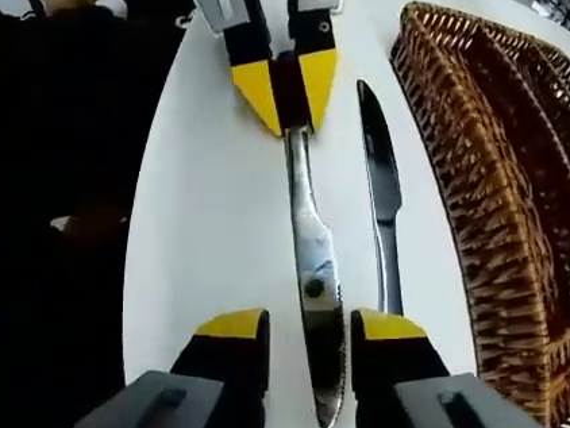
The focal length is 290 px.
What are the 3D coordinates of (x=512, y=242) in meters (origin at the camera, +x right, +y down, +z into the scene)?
(0.103, 0.016, 0.100)

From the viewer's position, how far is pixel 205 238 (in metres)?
0.149

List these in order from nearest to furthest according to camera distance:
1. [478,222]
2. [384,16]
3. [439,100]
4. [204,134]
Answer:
[478,222] < [439,100] < [204,134] < [384,16]

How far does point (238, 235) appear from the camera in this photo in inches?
5.90

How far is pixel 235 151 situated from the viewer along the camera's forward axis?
0.169 metres

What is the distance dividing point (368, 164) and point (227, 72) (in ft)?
0.416

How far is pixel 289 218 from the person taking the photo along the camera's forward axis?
154 millimetres

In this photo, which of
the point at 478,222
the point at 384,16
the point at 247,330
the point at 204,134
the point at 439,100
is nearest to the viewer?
the point at 247,330

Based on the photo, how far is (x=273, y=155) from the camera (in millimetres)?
168

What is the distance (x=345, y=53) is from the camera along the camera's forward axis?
207 millimetres

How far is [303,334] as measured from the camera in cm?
13.2

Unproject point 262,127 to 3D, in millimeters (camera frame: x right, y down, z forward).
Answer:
(-15, -55, 176)

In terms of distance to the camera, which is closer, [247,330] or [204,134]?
[247,330]

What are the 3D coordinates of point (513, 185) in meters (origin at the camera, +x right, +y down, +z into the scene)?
(0.162, -0.016, 0.155)

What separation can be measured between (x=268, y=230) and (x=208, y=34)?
19.3cm

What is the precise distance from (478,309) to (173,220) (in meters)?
0.176

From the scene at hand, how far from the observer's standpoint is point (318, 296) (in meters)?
0.136

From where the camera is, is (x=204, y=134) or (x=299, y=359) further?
(x=204, y=134)

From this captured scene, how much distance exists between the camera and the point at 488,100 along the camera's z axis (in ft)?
0.608

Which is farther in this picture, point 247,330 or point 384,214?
point 384,214

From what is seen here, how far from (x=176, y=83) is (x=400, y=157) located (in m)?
0.173

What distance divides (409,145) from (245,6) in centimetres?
13.3

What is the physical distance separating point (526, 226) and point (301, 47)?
184 mm
